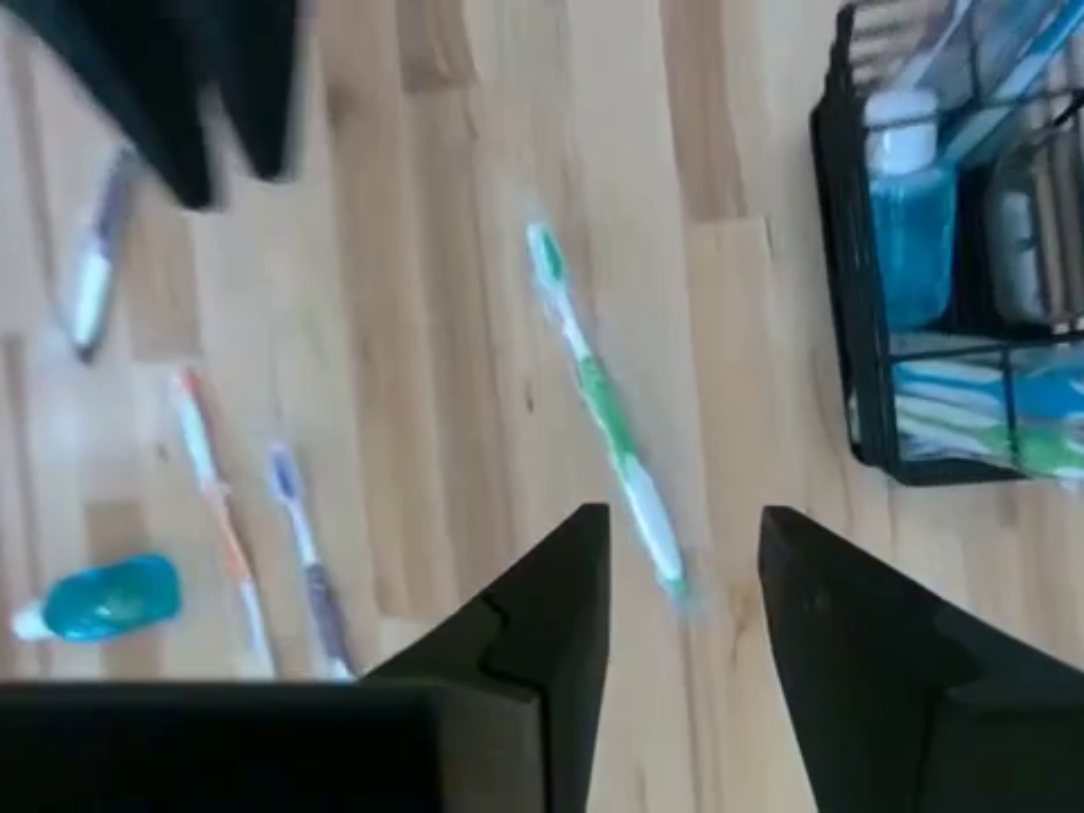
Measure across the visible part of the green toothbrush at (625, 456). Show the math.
True size ~ 18.9 cm
Endpoints: (530, 224), (682, 596)
Size in pixels = sqrt((682 - 530)**2 + (596 - 224)**2) = 402 px
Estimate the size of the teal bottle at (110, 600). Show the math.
True size ~ 9.8 cm
Endpoints: (12, 627), (178, 582)
Size in pixels = sqrt((178 - 12)**2 + (627 - 582)**2) = 172 px
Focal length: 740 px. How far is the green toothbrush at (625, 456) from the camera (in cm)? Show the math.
Distance from the camera = focal length * true size / size in pixels = 740 * 18.9 / 402 = 34.8 cm
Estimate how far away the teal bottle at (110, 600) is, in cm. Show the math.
Distance from the camera = focal length * true size / size in pixels = 740 * 9.8 / 172 = 42.2 cm
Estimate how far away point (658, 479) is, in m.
0.345
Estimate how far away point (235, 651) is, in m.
0.395
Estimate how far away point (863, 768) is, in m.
0.071
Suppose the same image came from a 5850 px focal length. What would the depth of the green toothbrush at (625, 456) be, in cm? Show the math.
Distance from the camera = focal length * true size / size in pixels = 5850 * 18.9 / 402 = 275.0 cm
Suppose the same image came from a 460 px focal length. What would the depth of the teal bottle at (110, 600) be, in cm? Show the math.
Distance from the camera = focal length * true size / size in pixels = 460 * 9.8 / 172 = 26.2 cm
